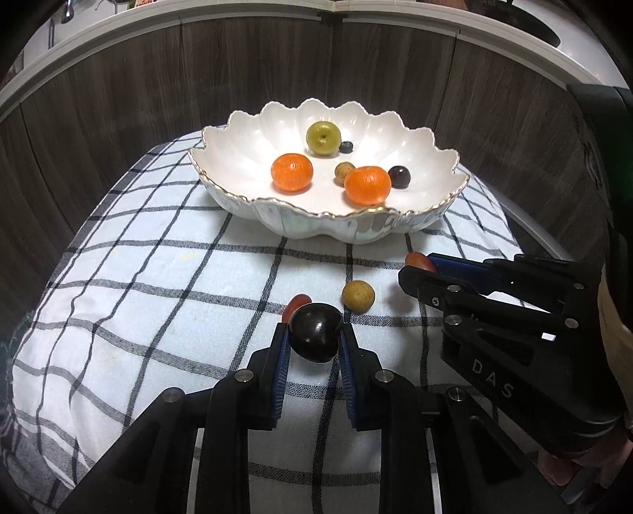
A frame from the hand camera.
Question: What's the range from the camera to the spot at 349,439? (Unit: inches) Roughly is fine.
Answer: 4 in

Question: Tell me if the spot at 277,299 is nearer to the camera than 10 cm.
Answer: Nope

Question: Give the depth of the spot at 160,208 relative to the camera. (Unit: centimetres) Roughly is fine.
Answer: 23 cm

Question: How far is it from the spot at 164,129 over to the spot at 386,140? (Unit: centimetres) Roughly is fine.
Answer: 49 cm

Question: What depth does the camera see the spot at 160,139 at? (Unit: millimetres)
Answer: 433 mm

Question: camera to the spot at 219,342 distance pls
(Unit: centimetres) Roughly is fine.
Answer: 15 cm

